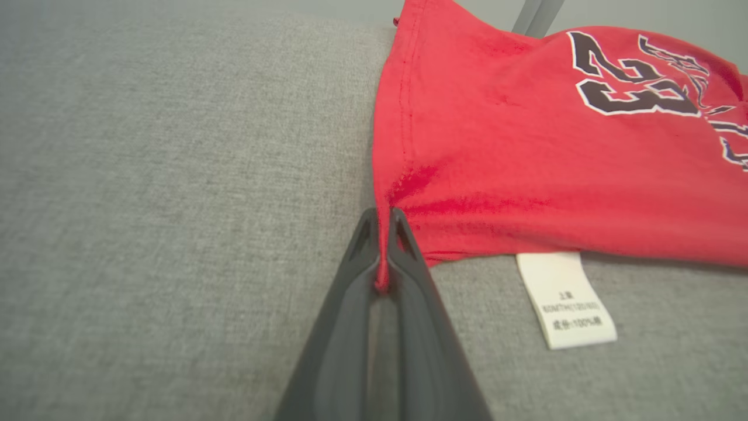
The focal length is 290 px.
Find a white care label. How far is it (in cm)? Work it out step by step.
Position in the image: (566, 297)
Opposite edges: (550, 253), (585, 345)
Apparent size = √((585 − 550)² + (345 − 253)²) = 98 px
Real size ≈ 3.2 cm
Distance from the camera = focal length × real size ÷ apparent size = 290 × 3.2 ÷ 98 = 9.5 cm
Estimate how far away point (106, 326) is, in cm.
7.1
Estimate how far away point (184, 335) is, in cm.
7.3
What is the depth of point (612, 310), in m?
0.10
